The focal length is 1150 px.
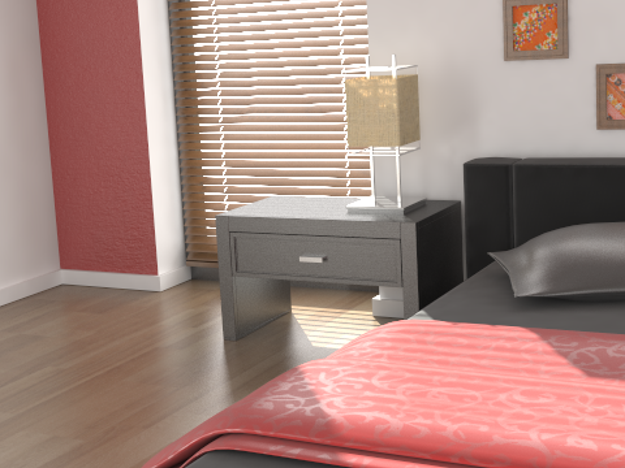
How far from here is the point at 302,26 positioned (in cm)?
429

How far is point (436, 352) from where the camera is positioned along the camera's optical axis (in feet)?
8.03

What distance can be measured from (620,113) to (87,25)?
2.11 meters

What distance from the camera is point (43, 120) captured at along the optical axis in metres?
4.68

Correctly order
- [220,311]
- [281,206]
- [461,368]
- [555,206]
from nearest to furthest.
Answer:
[461,368]
[555,206]
[281,206]
[220,311]

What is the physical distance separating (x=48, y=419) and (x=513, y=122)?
5.64 feet

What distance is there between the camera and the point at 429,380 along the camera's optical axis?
219 cm

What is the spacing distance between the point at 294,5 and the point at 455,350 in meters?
2.18

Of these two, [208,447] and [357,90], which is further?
[357,90]

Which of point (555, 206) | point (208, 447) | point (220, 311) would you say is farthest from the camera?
point (220, 311)

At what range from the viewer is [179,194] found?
185 inches

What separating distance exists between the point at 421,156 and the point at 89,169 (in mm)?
1481

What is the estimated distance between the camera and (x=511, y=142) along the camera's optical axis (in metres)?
3.74

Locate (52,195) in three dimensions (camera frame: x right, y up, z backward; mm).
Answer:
(-1083, 160, -4755)

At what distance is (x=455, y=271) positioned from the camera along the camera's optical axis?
3.78 metres

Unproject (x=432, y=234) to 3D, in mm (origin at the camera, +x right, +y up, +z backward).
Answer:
(369, -1, -3592)

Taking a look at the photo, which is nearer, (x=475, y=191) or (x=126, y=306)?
(x=475, y=191)

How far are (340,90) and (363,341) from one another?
6.13 feet

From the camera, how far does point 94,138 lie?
4.61 metres

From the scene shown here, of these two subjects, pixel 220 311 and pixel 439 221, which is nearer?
pixel 439 221

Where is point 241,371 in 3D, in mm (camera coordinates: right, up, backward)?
(-216, -416, -3504)

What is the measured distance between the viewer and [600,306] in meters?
2.86

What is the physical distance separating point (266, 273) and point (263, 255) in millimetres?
60
